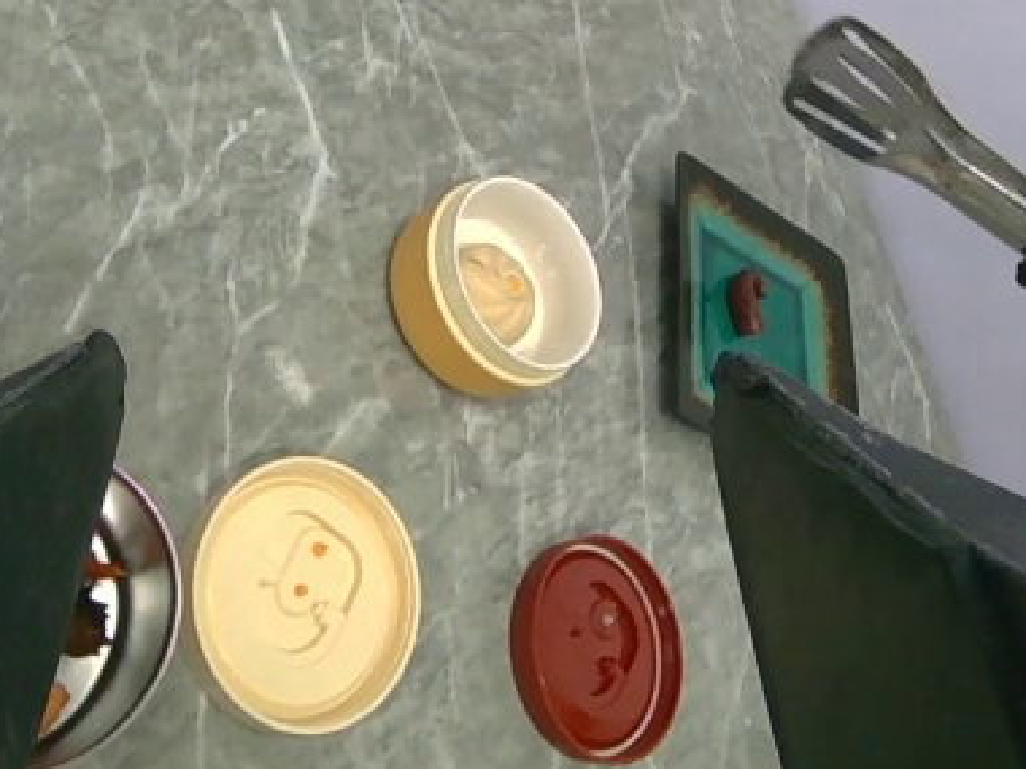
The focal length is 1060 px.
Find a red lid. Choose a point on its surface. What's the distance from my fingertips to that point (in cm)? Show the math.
Where the fingertips would meet: at (413, 370), depth ≈ 14.9 cm
Red lid: at (595, 613), depth ≈ 57.7 cm
Forward = object depth - fingertip depth = 57.7 - 14.9 = 42.8 cm
Right of the fingertips ≈ 8.2 cm
Down from the fingertips ≈ 18.5 cm
Distance = √(forward² + right² + down²) = √(42.8² + 8.2² + 18.5²) = 47.3 cm
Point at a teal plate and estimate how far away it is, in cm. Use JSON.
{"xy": [724, 236], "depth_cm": 78.6}
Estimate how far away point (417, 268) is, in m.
0.550
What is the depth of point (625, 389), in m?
0.675
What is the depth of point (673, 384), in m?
0.707
